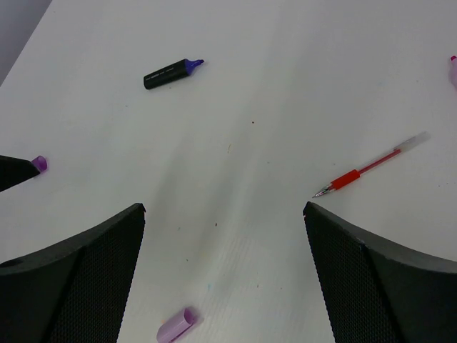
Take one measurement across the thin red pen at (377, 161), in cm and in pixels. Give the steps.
Actual size ≈ 13.8 cm
Edge pixels: (313, 197), (428, 133)
Apparent size = √((428 - 313)² + (197 - 133)²) = 132 px
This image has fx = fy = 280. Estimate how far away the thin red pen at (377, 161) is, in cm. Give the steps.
Distance = focal length × actual size / apparent size = 280 × 13.8 / 132 = 29.3 cm
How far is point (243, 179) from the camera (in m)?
0.339
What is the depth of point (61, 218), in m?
0.405
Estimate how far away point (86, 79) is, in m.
0.484
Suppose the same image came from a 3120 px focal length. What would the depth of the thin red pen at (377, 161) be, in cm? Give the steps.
Distance = focal length × actual size / apparent size = 3120 × 13.8 / 132 = 326.2 cm
